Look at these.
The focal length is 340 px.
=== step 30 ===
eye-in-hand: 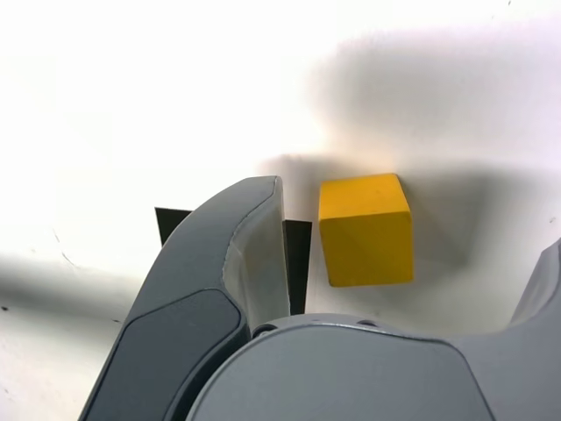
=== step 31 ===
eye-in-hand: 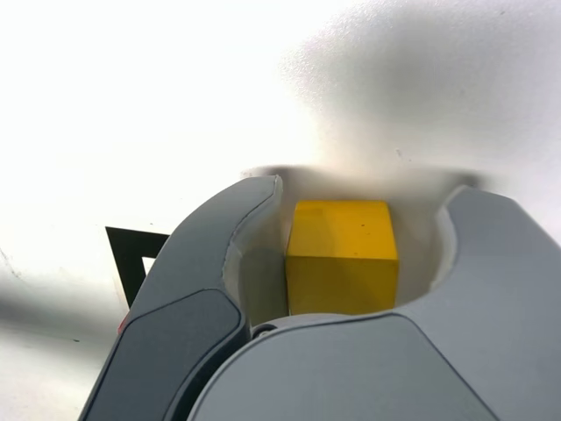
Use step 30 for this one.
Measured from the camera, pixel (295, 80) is 6.4 in away.
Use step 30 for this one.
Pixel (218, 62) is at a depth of 6.4 in.
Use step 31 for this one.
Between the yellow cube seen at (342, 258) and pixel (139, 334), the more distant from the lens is the yellow cube seen at (342, 258).
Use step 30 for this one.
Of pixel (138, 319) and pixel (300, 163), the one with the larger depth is pixel (300, 163).
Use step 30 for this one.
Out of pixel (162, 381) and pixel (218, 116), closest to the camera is pixel (162, 381).
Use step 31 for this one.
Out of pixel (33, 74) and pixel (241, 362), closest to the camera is pixel (241, 362).
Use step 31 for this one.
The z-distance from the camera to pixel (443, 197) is 5.6 in.
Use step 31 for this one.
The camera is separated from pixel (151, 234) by 7.2 in.
